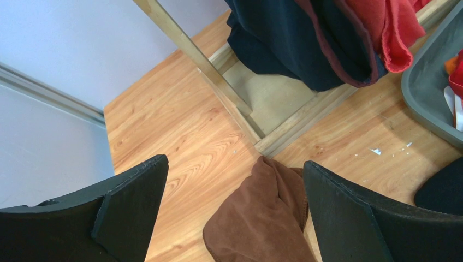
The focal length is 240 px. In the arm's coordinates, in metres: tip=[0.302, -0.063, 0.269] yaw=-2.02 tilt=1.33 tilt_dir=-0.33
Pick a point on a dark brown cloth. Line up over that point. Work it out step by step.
Dark brown cloth: at (262, 217)
Spot straight below the gripper: (308, 209)
Gap right in the picture ≈ -0.053 m
Gap up in the picture ≈ -0.016 m
Picture right, in the arm's axes = (cos(yaw), sin(yaw)) = (cos(-2.02), sin(-2.02)) = (-0.434, -0.901)
Picture up, in the arm's axes = (-sin(yaw), cos(yaw)) = (0.901, -0.434)
Move = gap right × picture right + gap up × picture up = -0.053 × (-0.434, -0.901) + (-0.016) × (0.901, -0.434) = (0.009, 0.055) m
New position = tip + move = (0.302, -0.063) + (0.009, 0.055) = (0.311, -0.008) m
Length of the move = √(0.009² + 0.055²) = 0.056 m
Lined up before moving (within 0.02 m)? 0.056 ≥ 0.02, so no
